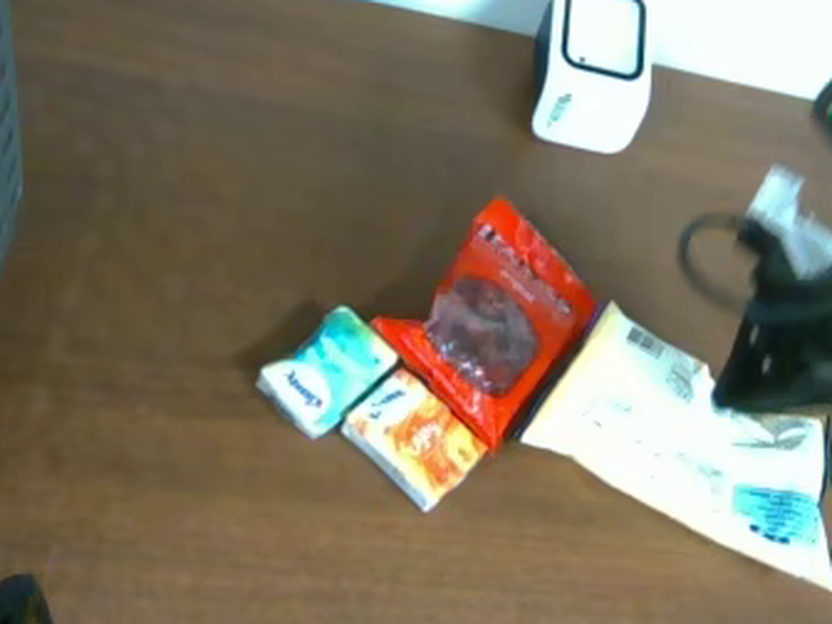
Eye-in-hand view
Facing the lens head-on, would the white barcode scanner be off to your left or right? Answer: Left.
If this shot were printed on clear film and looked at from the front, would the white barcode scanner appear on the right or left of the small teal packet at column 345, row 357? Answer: Right.
